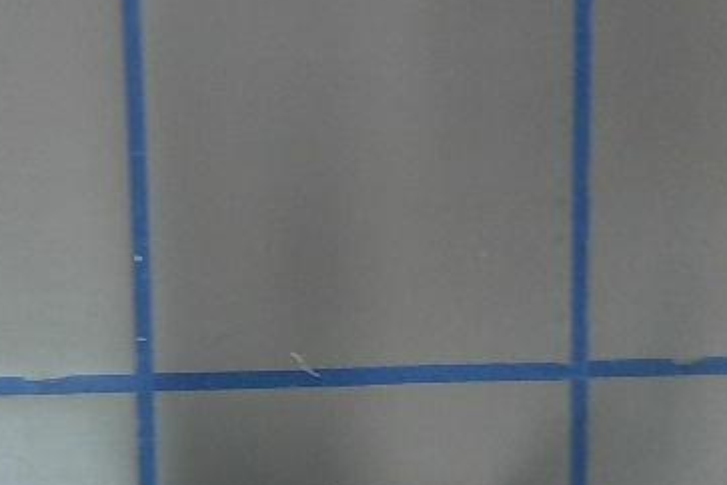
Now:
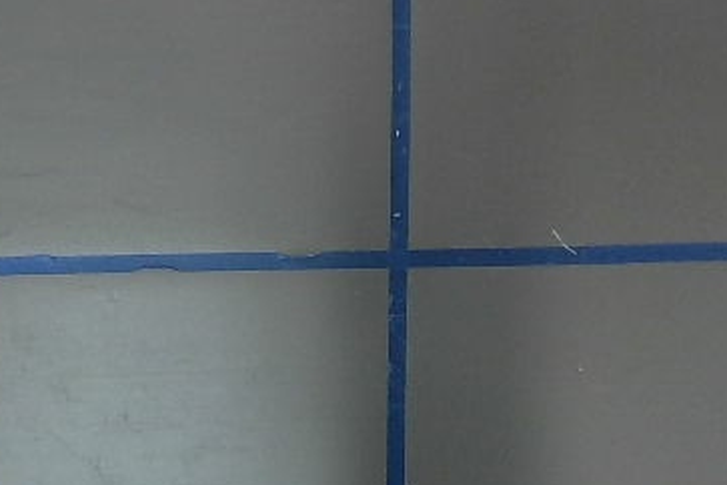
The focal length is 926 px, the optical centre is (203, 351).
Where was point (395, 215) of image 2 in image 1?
[140, 339]
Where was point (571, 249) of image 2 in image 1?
[313, 372]
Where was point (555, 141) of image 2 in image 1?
[295, 265]
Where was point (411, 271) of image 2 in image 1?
[158, 395]
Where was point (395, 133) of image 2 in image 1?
[137, 257]
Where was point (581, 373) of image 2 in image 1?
out of view
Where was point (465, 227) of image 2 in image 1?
[210, 350]
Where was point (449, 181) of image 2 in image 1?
[193, 304]
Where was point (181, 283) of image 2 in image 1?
out of view
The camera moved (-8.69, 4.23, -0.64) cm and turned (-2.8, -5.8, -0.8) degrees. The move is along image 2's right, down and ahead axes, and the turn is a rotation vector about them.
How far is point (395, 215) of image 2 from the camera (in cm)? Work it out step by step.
Same point in image 1: (140, 339)
Lens distortion: small
Corrected for the turn = (140, 339) rotated by (2.8, 5.8, 0.8) degrees = (234, 293)
Disparity in x = 234 − 395 = -161 px
Pixels from centre = 234 − 203 = 31 px
Depth = (focal length × move right − pixels from centre × move ahead) / disparity = (926 × (-8.69) − 31 × (-0.64)) / (-161) = (-8046.94 − (-19.84)) / (-161) = -8027.1 / (-161) = 49.9 cm
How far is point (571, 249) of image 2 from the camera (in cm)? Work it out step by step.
Same point in image 1: (313, 372)
Lens distortion: small
Corrected for the turn = (313, 372) rotated by (2.8, 5.8, 0.8) degrees = (410, 329)
Disparity in x = 410 − 571 = -161 px
Pixels from centre = 410 − 203 = 207 px
Depth = (focal length × move right − pixels from centre × move ahead) / disparity = (926 × (-8.69) − 207 × (-0.64)) / (-161) = (-8046.94 − (-132.48)) / (-161) = -7914.46 / (-161) = 49.2 cm
